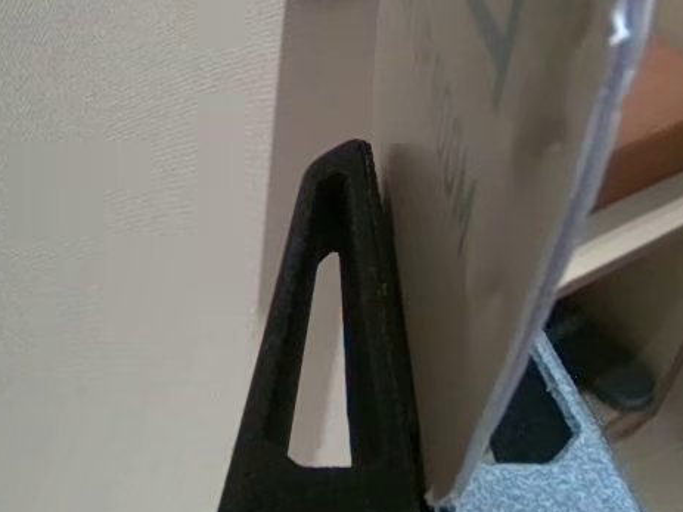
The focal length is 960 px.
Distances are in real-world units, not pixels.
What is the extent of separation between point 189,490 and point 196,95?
0.238 meters

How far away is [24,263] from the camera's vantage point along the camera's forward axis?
0.326 m

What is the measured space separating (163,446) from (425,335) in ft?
1.246

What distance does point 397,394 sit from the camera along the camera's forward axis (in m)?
0.091

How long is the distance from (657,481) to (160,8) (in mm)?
1121

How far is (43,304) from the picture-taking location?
1.128 feet

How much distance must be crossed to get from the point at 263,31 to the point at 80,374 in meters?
0.154

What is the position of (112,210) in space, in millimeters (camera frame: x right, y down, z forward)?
(-82, -16, 339)

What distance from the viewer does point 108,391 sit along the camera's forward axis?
39.9 centimetres

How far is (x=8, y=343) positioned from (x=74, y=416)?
0.062 metres

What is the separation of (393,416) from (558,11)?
42 mm

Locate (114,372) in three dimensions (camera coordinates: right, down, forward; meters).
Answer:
(-0.095, 0.048, 0.394)

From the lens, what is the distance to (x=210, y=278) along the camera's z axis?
0.399 metres

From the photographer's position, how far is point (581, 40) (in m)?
0.059

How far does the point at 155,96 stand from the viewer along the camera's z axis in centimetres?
32.2

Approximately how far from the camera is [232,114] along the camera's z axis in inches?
13.80

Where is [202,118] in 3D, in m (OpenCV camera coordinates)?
(-0.051, -0.050, 0.342)

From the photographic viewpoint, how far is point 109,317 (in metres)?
0.372
